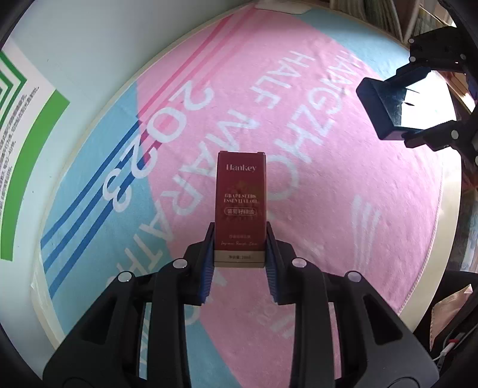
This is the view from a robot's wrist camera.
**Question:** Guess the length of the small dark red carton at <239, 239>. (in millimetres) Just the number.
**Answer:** 65

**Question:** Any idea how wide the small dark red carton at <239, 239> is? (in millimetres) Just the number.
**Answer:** 28

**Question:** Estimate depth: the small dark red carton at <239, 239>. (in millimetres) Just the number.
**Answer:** 97

